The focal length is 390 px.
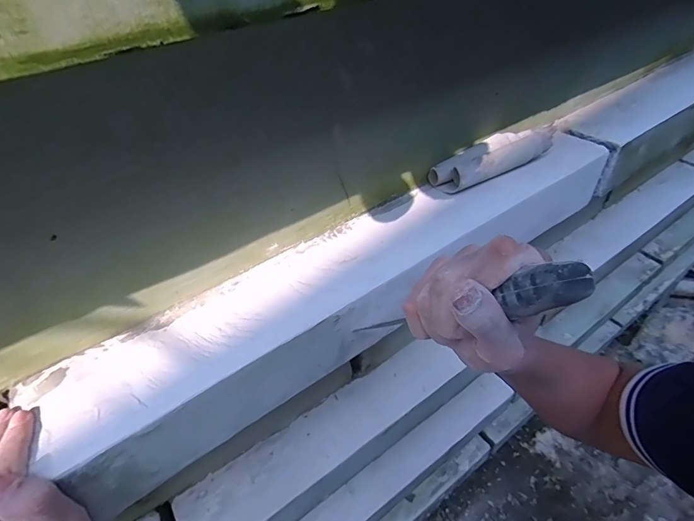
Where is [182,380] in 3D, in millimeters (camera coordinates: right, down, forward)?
(-114, 83, 278)

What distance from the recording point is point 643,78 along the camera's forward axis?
564 mm

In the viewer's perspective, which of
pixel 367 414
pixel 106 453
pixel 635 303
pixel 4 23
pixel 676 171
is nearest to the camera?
pixel 4 23

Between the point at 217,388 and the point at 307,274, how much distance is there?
11.6 centimetres

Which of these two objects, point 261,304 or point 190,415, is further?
point 261,304

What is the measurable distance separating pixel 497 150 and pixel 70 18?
371mm

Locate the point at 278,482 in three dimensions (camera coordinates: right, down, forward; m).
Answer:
(-0.082, 0.270, 0.483)

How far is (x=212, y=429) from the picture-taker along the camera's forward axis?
298 millimetres

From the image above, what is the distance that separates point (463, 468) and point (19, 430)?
980 mm

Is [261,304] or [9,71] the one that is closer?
[9,71]

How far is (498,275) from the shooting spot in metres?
0.196

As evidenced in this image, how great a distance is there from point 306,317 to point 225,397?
0.080 metres

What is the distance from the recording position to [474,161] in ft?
1.306

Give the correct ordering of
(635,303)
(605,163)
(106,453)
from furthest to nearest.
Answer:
(635,303) → (605,163) → (106,453)

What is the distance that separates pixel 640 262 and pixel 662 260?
0.240ft

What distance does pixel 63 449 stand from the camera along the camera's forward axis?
0.250 metres

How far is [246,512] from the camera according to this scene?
18.23 inches

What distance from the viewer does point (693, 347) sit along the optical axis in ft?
5.333

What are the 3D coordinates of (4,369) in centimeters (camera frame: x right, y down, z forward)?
(-23.3, 7.5, 27.8)

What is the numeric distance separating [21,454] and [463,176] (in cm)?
39.9

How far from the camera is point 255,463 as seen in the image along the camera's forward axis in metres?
0.502

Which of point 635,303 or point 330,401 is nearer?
point 330,401

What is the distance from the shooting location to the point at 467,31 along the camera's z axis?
34.8 cm
